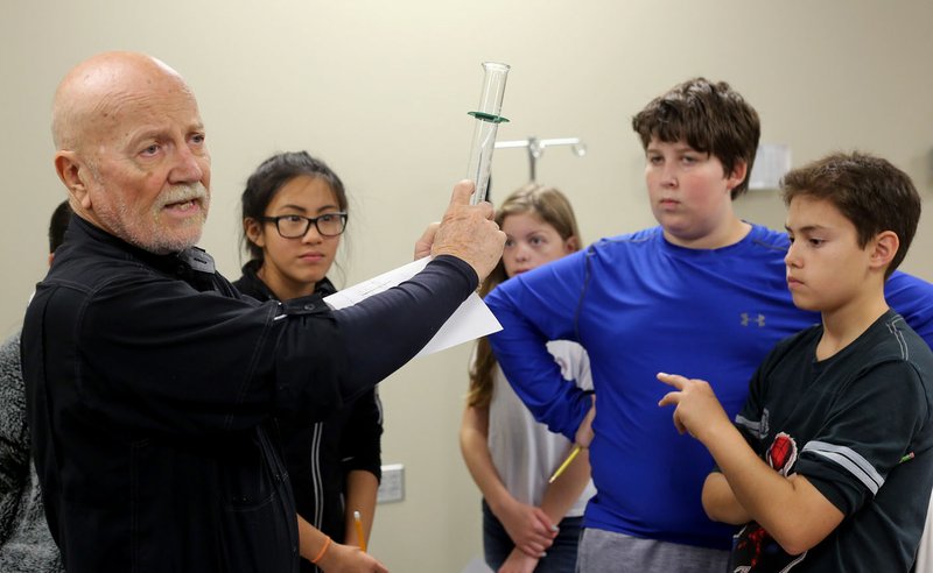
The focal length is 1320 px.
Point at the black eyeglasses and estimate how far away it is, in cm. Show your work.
Position in the image: (306, 223)
Edge pixels: (260, 219), (345, 224)
Size in the image = sqrt((345 - 260)**2 + (224 - 219)**2) = 85 px
True size ~ 14.8 cm
Depth = focal length * true size / size in the image = 1320 * 14.8 / 85 = 229.8 cm
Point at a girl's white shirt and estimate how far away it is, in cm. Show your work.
Position in the image: (533, 438)
Edge pixels: (521, 501), (552, 342)
Size in the image = sqrt((552 - 521)**2 + (501 - 342)**2) = 162 px
True size ~ 33.0 cm
Depth = focal length * true size / size in the image = 1320 * 33.0 / 162 = 268.9 cm
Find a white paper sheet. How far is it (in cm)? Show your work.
Position in the image: (450, 330)
Edge pixels: (327, 297), (499, 330)
Size in the image = sqrt((499 - 327)**2 + (330 - 297)**2) = 175 px
True size ~ 23.4 cm
Depth = focal length * true size / size in the image = 1320 * 23.4 / 175 = 176.5 cm
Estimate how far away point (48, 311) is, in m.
1.613
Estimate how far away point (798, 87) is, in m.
3.624
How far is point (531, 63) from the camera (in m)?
3.360
